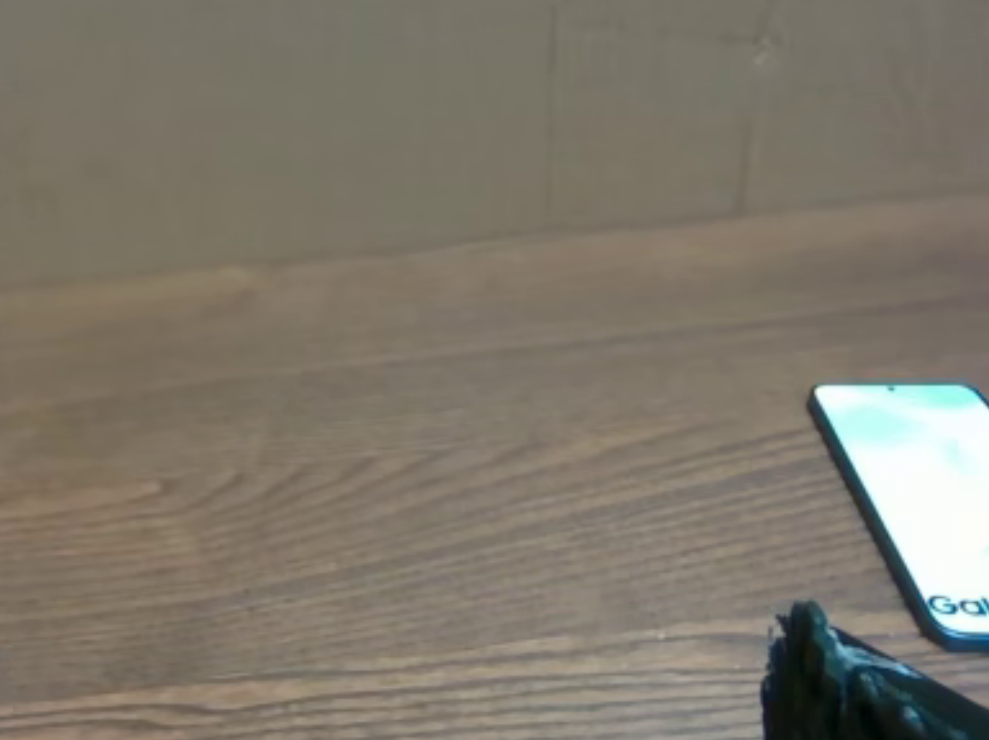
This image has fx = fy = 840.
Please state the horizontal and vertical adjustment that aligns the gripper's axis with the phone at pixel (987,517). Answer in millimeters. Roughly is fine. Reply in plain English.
Aligning the claw with the phone at pixel (987,517) in gripper coordinates takes 241 mm right and 128 mm down.
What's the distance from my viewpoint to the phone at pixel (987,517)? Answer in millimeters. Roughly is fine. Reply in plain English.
The phone at pixel (987,517) appears at a camera distance of 331 mm.
